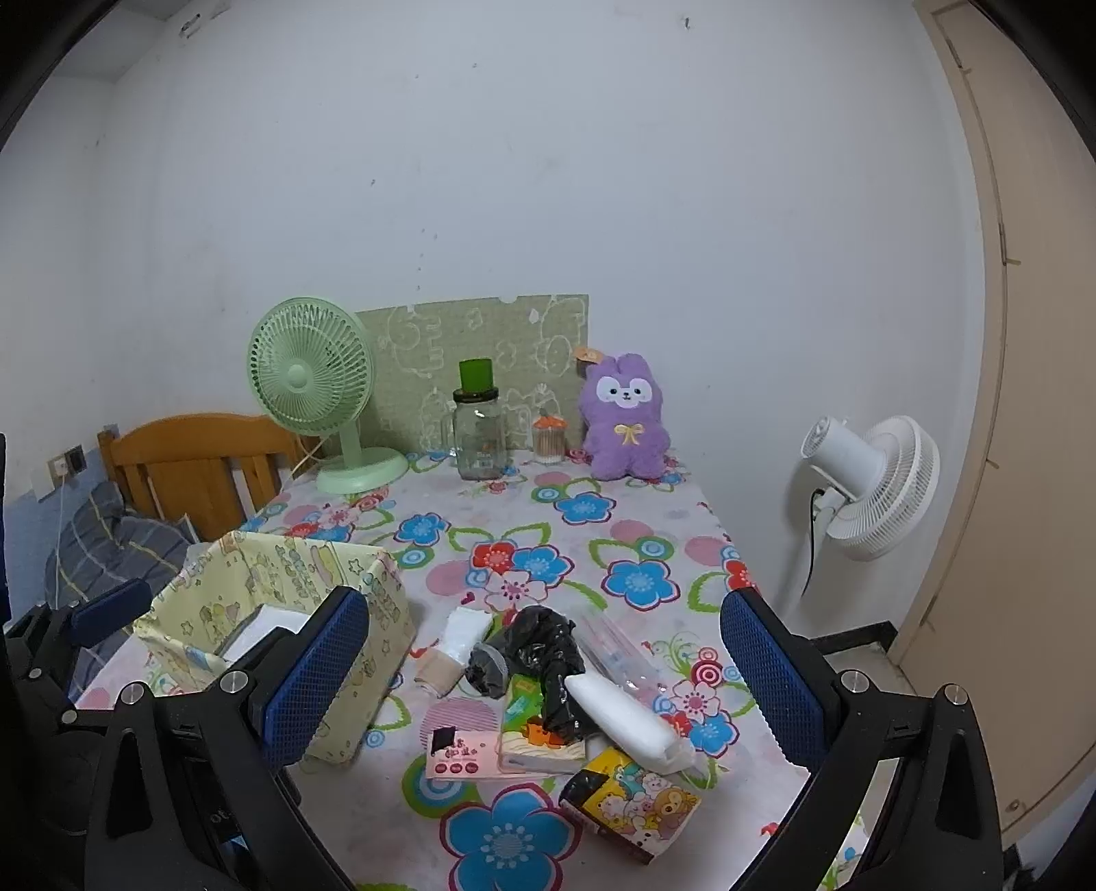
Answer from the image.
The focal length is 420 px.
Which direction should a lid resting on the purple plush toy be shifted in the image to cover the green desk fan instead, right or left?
Left.
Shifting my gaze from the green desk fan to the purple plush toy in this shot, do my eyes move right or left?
Right.
